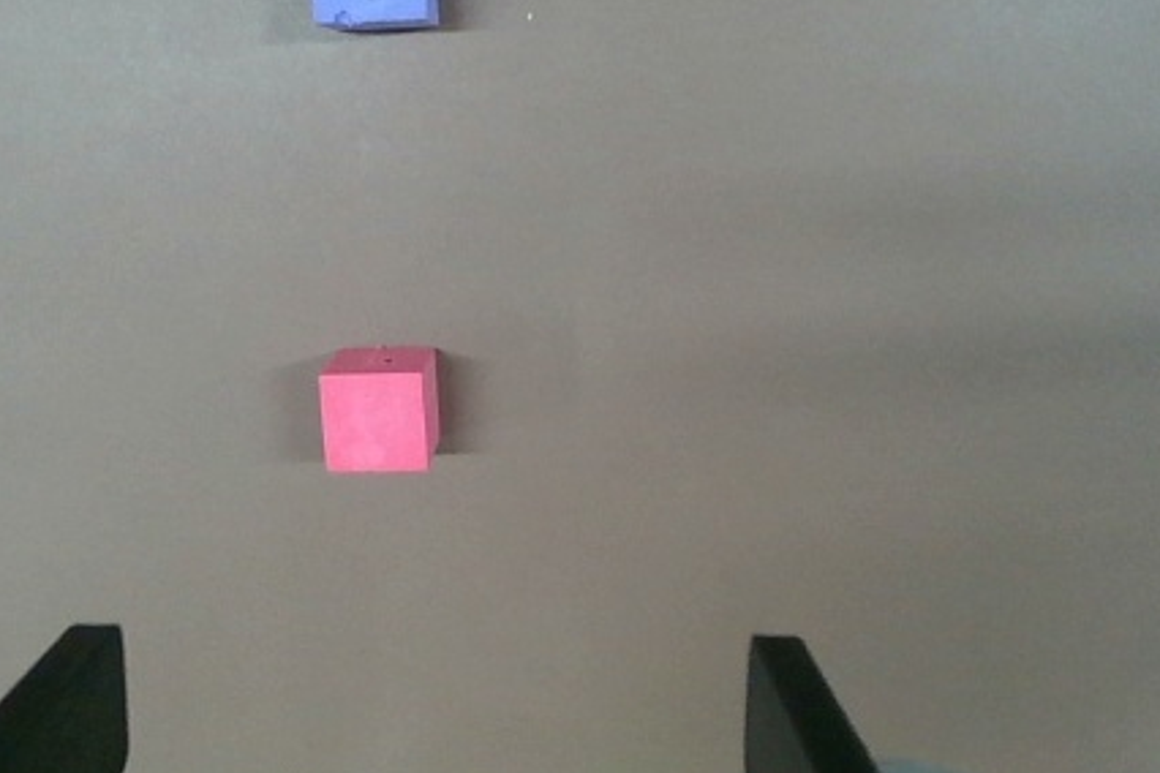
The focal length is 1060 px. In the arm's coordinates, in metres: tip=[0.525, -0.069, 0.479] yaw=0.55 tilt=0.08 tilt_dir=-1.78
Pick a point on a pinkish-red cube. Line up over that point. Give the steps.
Pinkish-red cube: pixel (379, 415)
Going straight down, the gripper lands at: (530, 281)
Offset right in the picture: about -0.085 m
Offset up in the picture: about -0.068 m
Picture right, in the arm's axes = (cos(yaw), sin(yaw)) = (cos(0.55), sin(0.55)) = (0.853, 0.523)
Picture up, in the arm's axes = (-sin(yaw), cos(yaw)) = (-0.523, 0.853)
Move = offset right * picture right + offset up * picture up = -0.085 * (0.853, 0.523) + (-0.068) * (-0.523, 0.853) = (-0.037, -0.102) m
Goal = tip + move = (0.525, -0.069) + (-0.037, -0.102) = (0.488, -0.171) m
Length of the move = sqrt((-0.037)^2 + (-0.102)^2) = 0.109 m
Lined up already (within 0.02 m)? 0.109 >= 0.02, so no
